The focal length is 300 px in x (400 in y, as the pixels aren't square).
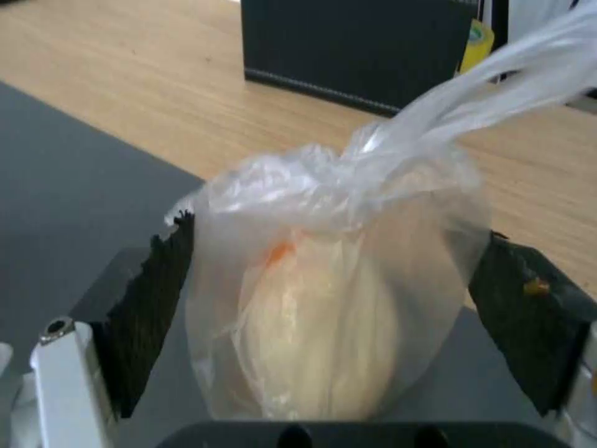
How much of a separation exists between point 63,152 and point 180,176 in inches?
3.80

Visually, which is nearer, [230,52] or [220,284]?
[220,284]

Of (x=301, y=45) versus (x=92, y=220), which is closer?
(x=92, y=220)

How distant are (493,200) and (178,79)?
1.007ft

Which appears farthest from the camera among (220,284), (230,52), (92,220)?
(230,52)

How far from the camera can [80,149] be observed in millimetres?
244

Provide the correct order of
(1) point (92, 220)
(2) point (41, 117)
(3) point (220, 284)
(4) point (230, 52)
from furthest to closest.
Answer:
(4) point (230, 52), (2) point (41, 117), (1) point (92, 220), (3) point (220, 284)

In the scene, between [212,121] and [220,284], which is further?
[212,121]

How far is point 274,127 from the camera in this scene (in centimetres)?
28.0

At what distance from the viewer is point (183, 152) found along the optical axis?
252mm

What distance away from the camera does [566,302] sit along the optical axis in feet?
0.259

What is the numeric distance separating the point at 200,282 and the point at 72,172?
0.574 ft

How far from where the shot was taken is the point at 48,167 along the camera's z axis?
0.230 meters

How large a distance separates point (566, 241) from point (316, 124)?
21.5 cm

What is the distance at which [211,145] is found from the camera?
25.9 cm

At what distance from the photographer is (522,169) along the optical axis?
0.910 ft

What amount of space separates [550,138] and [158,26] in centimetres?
44.6

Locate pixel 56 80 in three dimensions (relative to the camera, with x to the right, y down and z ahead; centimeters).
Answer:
(-23.4, -10.1, 29.0)

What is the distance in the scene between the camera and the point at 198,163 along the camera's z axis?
24.7 centimetres

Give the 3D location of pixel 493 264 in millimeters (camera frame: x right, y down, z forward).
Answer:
(66, 11, 102)

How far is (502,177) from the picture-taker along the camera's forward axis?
26.9 cm

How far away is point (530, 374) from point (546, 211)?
0.718 ft

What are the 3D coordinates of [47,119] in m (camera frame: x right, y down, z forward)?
(-0.217, -0.065, 0.259)
